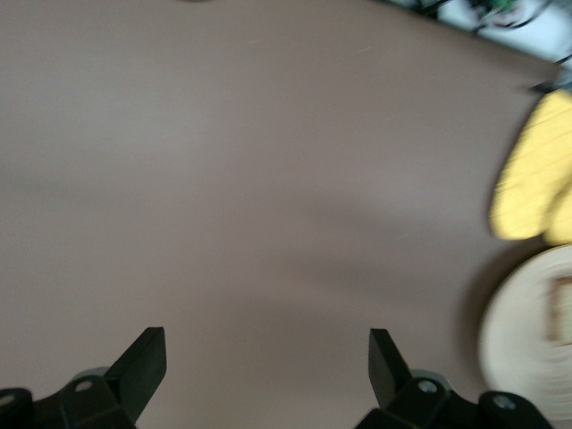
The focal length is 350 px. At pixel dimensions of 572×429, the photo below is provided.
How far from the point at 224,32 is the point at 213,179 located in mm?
201

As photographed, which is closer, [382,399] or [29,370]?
[382,399]

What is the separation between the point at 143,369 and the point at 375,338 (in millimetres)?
91

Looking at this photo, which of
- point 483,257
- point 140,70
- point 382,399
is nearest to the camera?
point 382,399

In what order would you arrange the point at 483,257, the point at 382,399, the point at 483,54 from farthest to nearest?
the point at 483,257 > the point at 483,54 > the point at 382,399

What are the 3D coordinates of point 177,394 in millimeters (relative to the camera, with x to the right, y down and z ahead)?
(-176, 278, 542)

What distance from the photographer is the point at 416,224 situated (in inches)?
21.26

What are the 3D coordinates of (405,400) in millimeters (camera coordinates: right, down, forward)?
(33, 52, 98)

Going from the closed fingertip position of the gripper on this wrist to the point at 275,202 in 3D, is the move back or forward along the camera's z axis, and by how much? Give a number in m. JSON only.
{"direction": "forward", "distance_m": 0.347}

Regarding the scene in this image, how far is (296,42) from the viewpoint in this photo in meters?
0.48

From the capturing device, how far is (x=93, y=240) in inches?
19.46

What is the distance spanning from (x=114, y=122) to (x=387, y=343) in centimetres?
47.5

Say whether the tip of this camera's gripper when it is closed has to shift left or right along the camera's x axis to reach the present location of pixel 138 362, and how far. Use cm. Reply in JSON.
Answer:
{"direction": "left", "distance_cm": 4.4}

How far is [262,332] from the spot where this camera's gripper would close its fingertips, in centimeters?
39.5

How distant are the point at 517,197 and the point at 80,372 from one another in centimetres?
72.1

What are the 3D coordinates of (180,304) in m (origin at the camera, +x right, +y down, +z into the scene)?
(-0.162, 0.130, 0.520)

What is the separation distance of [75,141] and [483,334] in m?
0.70

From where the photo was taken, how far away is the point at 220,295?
0.52 meters

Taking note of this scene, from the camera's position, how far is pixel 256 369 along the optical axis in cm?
54.9

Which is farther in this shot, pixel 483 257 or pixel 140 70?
pixel 483 257

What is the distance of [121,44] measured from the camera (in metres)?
0.46

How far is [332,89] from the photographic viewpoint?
497 mm

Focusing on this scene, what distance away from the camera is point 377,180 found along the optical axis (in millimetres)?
523

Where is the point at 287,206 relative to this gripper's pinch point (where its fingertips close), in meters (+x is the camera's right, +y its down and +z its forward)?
(0.008, -0.080, 0.350)

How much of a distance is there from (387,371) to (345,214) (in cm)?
41.3

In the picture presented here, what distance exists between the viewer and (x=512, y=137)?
1.748ft

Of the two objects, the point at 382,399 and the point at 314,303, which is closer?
the point at 382,399
